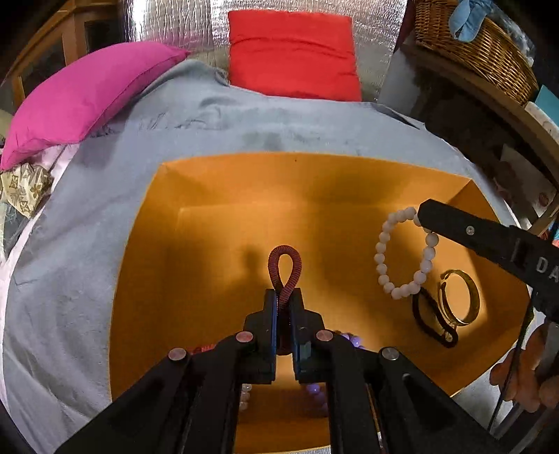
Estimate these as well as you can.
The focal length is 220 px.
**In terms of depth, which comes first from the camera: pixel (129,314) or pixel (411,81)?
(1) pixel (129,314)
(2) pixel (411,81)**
1

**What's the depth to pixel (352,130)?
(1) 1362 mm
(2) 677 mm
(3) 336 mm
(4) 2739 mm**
3

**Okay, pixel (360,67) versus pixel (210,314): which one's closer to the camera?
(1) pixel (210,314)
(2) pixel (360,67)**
1

